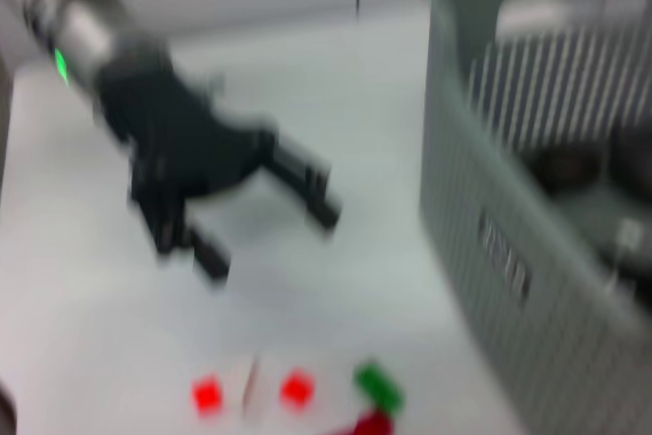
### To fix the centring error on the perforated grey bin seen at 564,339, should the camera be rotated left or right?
Right

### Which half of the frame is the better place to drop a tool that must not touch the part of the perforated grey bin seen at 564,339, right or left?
Left

